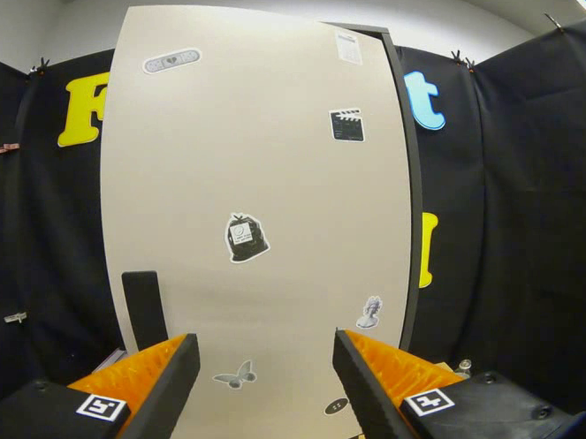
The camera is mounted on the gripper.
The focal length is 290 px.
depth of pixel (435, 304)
100.2 centimetres

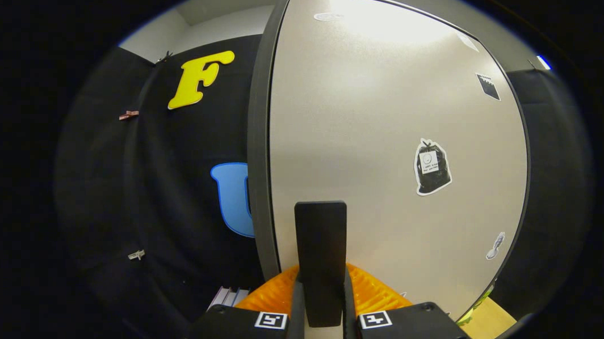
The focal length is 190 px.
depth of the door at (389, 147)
13.6 centimetres

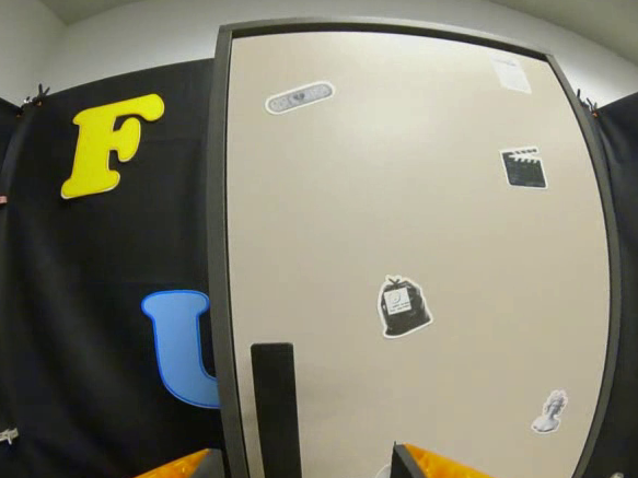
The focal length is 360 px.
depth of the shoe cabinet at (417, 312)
26.0 centimetres

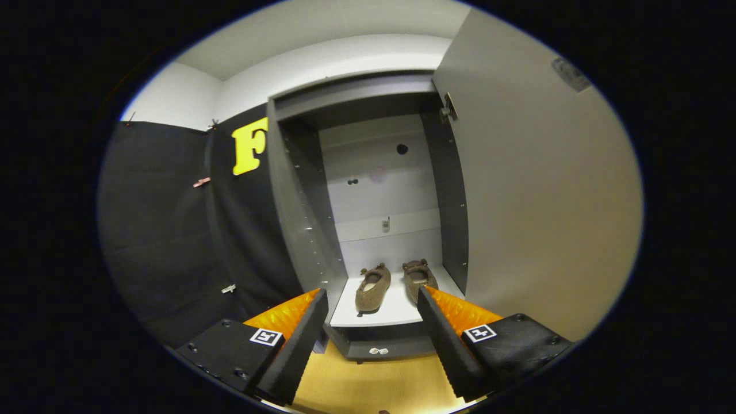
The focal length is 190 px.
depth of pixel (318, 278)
41.5 centimetres

